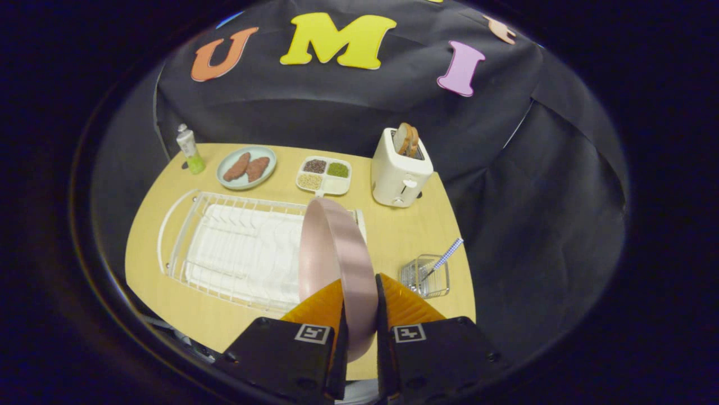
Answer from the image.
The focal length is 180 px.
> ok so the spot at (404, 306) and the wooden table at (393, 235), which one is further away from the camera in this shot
The wooden table at (393, 235)
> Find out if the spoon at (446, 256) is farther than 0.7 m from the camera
No
